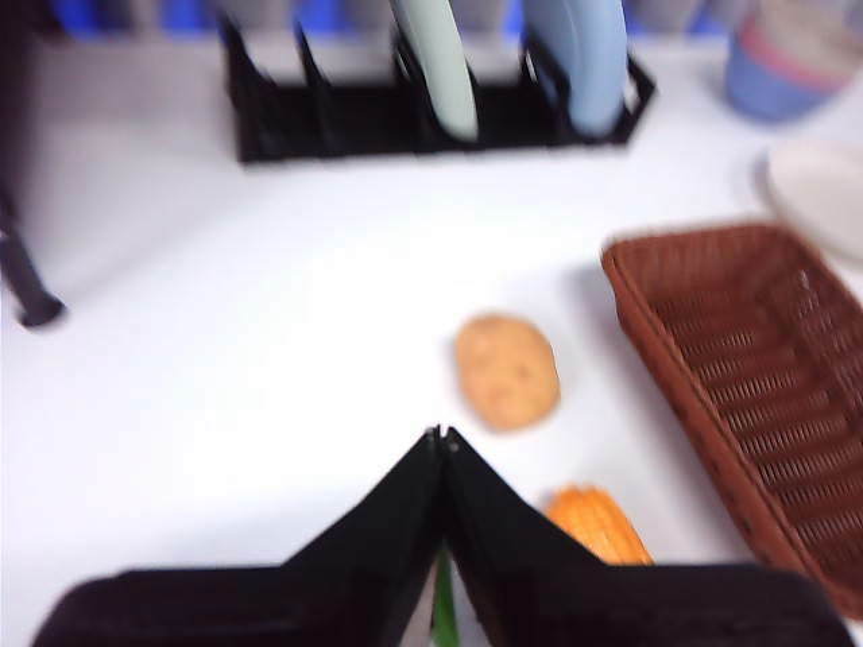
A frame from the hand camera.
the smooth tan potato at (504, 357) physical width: 6.3 cm
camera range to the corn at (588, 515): 34.3 cm
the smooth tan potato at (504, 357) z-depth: 39.0 cm
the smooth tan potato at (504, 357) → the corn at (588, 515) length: 10.6 cm
